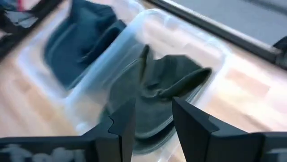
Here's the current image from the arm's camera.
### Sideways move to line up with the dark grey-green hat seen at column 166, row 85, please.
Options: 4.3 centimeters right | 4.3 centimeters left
4.3 centimeters right

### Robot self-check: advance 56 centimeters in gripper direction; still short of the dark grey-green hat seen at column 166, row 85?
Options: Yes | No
No

